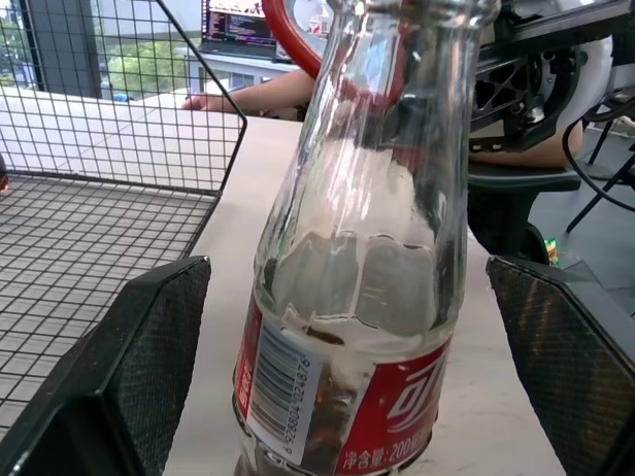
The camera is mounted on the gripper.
Estimate the distance from the camera to pixel x=566, y=95. Use cm. No need to be exact. Format: JSON Answer: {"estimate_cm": 16}
Report the depth value at pixel x=609, y=22. Use cm. No need to be exact. Format: JSON Answer: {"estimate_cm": 13}
Tell me the distance between the camera and pixel x=361, y=397. Use cm. No need to be exact. Format: JSON Answer: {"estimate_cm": 9}
